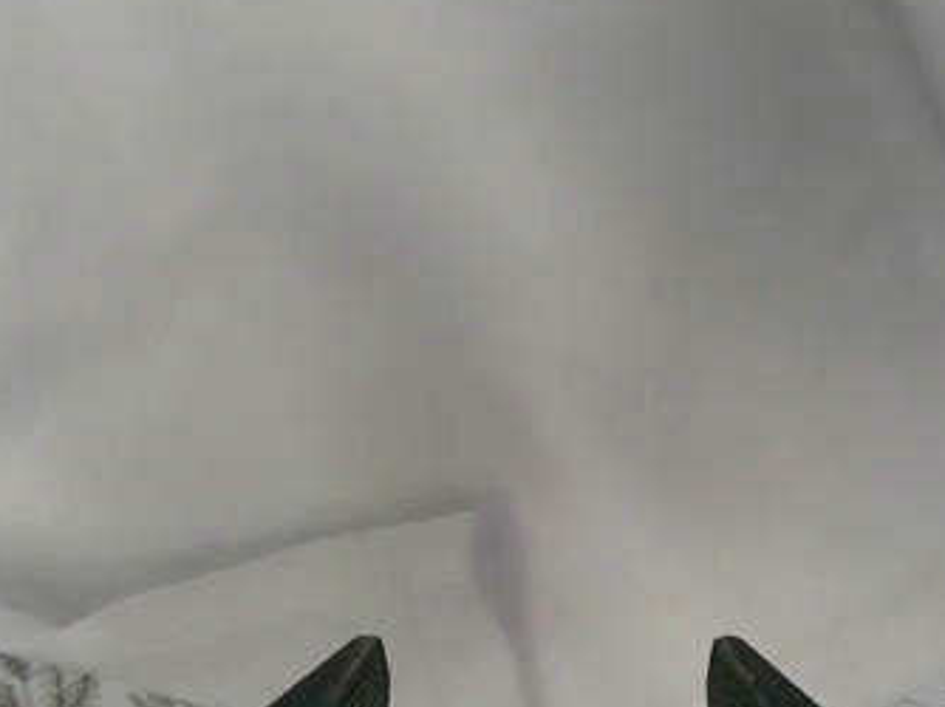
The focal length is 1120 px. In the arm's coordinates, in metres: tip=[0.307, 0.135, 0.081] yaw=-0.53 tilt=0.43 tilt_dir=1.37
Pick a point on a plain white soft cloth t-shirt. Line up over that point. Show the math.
Plain white soft cloth t-shirt: at (230, 250)
Going straight down, the gripper lands at: (605, 448)
Gap right in the image ≈ -0.070 m
Gap up in the image ≈ 0.036 m
Image right, in the arm's axes = (cos(yaw), sin(yaw)) = (cos(-0.53), sin(-0.53)) = (0.863, -0.506)
Image up, in the arm's axes = (-sin(yaw), cos(yaw)) = (0.506, 0.863)
Move = gap right * image right + gap up * image up = -0.070 * (0.863, -0.506) + 0.036 * (0.506, 0.863) = (-0.042, 0.066) m
Target = tip + move = (0.307, 0.135) + (-0.042, 0.066) = (0.265, 0.201) m
Length of the move = sqrt((-0.042)^2 + 0.066^2) = 0.078 m
Lined up before moving (within 0.02 m)? 0.078 >= 0.02, so no
